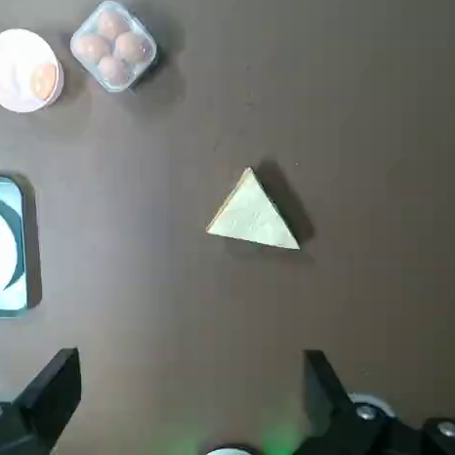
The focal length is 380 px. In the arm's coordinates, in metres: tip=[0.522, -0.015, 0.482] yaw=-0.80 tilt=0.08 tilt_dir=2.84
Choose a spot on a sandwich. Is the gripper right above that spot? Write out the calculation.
Sandwich: pixel (250, 215)
Where the gripper would land: (229, 215)
Error right in the picture ≈ 0.032 m
Error up in the picture ≈ 0.000 m
Picture right, in the arm's axes = (cos(yaw), sin(yaw)) = (cos(-0.80), sin(-0.80)) = (0.697, -0.717)
Picture up, in the arm's axes = (-sin(yaw), cos(yaw)) = (0.717, 0.697)
Move = error right × picture right + error up × picture up = 0.032 × (0.697, -0.717) + 0.000 × (0.717, 0.697) = (0.022, -0.023) m
Target = tip + move = (0.522, -0.015) + (0.022, -0.023) = (0.544, -0.038) m
Length of the move = √(0.022² + (-0.023)²) = 0.032 m
Lined up (within 0.02 m)? 0.032 ≥ 0.02, so no
